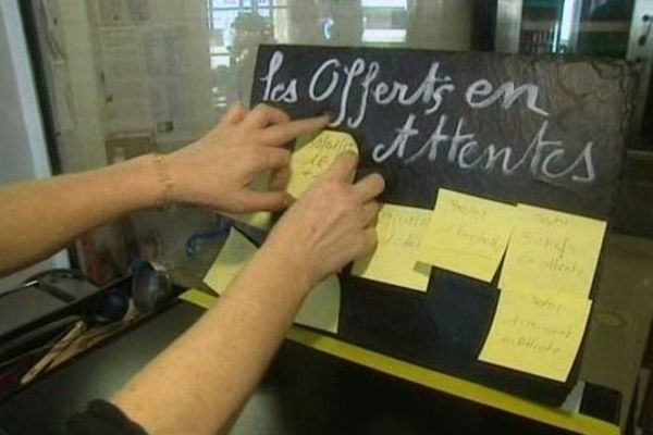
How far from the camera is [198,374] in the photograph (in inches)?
16.6

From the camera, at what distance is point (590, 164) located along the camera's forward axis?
19.7 inches

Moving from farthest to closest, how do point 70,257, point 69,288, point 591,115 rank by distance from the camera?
point 70,257 > point 69,288 > point 591,115

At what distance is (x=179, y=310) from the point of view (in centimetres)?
79

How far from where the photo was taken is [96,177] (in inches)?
25.8

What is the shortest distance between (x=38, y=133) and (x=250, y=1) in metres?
0.56

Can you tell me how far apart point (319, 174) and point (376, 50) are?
154 mm

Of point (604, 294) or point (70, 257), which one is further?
point (70, 257)

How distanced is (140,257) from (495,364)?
85cm

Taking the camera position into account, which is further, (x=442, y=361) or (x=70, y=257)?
(x=70, y=257)

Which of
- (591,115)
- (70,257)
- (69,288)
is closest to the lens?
(591,115)

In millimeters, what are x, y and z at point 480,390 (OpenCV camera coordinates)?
(162, 183, 579)

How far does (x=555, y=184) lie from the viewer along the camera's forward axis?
52 cm

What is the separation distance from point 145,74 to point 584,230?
0.93 metres

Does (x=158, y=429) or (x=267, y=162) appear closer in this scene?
(x=158, y=429)

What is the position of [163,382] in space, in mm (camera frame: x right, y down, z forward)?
(-123, 125, 417)

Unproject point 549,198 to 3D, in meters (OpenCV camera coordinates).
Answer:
(0.21, -0.02, 0.52)

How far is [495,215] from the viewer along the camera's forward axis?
547 millimetres

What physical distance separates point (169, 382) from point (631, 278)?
0.95 meters

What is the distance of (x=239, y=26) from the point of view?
112cm

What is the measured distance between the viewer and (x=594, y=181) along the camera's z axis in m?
0.50

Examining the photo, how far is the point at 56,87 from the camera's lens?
118 cm

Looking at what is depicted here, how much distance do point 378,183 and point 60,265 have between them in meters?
0.97
